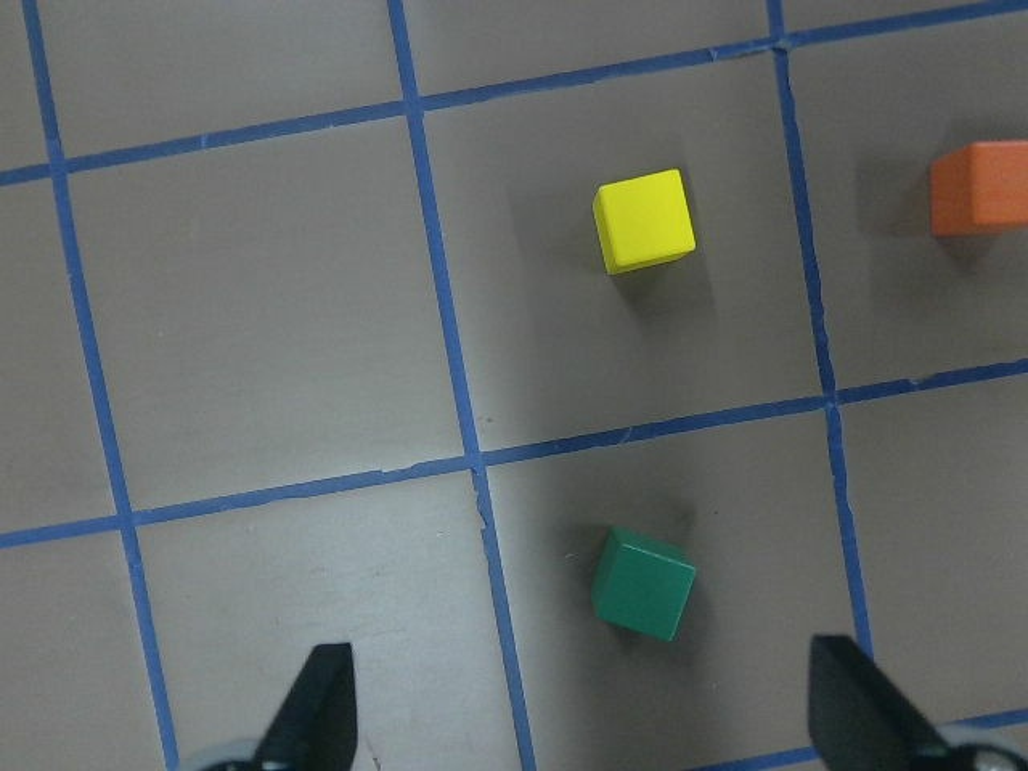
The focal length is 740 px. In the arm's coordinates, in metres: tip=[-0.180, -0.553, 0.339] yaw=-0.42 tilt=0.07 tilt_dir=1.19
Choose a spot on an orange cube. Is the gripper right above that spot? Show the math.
Orange cube: pixel (980, 183)
Going straight down, the gripper lands at: (539, 455)
Offset right in the image ≈ 0.266 m
Offset up in the image ≈ 0.167 m
Image right, in the arm's axes = (cos(yaw), sin(yaw)) = (cos(-0.42), sin(-0.42)) = (0.913, -0.408)
Image up, in the arm's axes = (-sin(yaw), cos(yaw)) = (0.408, 0.913)
Move = offset right × image right + offset up × image up = 0.266 × (0.913, -0.408) + 0.167 × (0.408, 0.913) = (0.311, 0.044) m
Target = tip + move = (-0.180, -0.553) + (0.311, 0.044) = (0.131, -0.509) m
Distance to move = √(0.311² + 0.044²) = 0.314 m
Lined up (within 0.02 m)? 0.314 ≥ 0.02, so no
